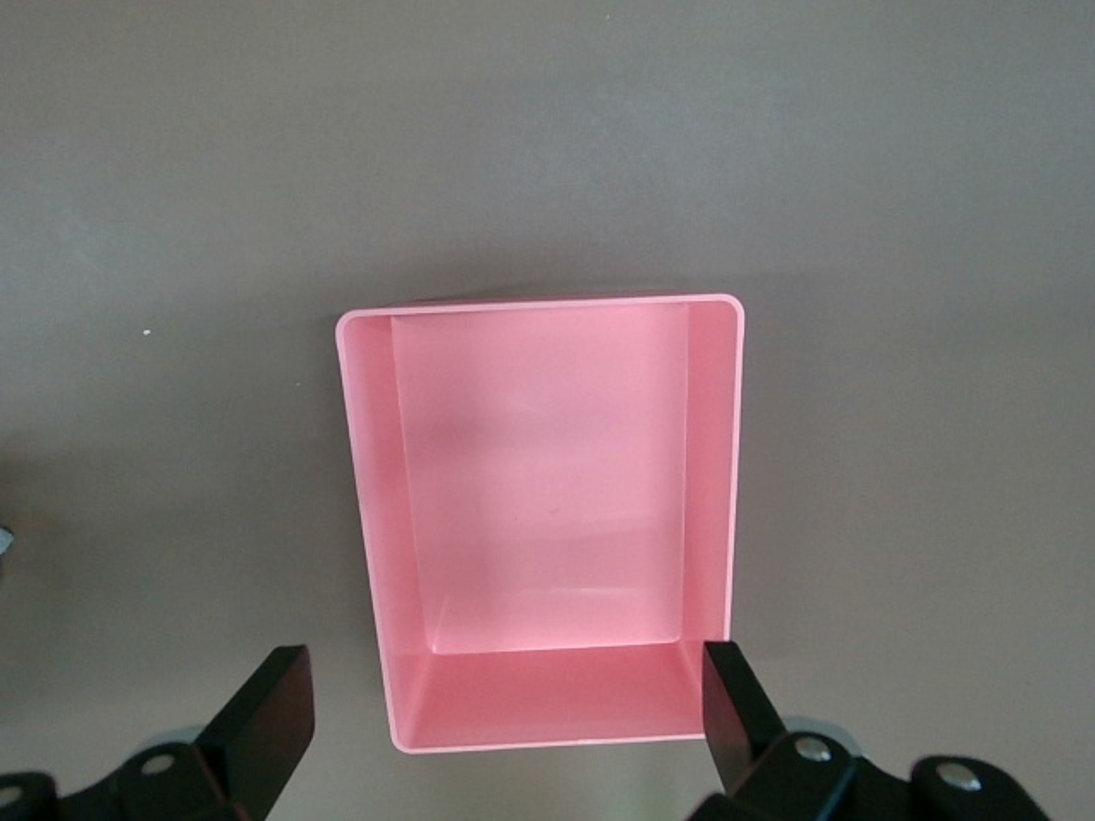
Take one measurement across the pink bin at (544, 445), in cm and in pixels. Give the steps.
Physical size ≈ 24.2 cm
Edges: (365, 530), (733, 516)
Apparent size = √((733 − 365)² + (530 − 516)²) = 368 px
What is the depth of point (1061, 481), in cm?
53.4
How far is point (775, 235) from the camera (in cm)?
47.1
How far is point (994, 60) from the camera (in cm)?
44.2
